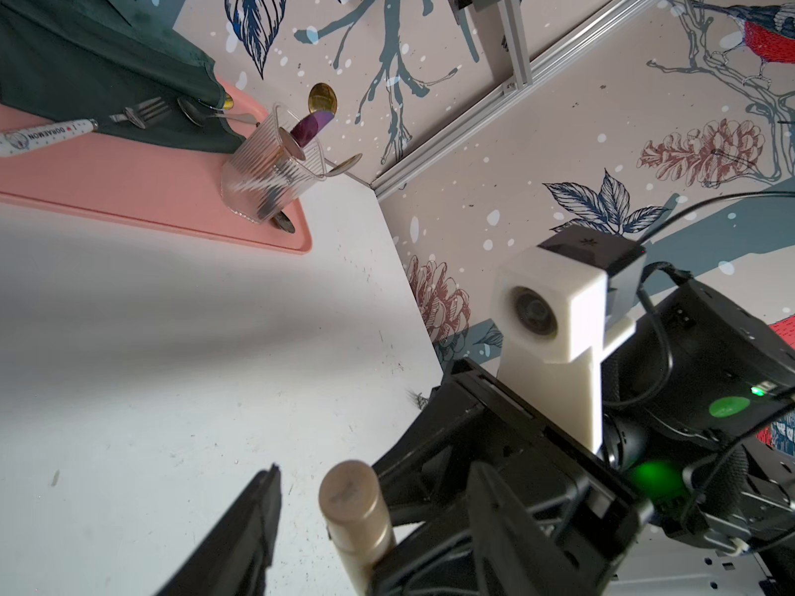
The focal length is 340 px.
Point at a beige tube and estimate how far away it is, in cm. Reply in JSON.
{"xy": [353, 505], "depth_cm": 10.0}
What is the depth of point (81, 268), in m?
0.264
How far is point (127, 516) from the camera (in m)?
0.227
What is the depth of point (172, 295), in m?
0.316
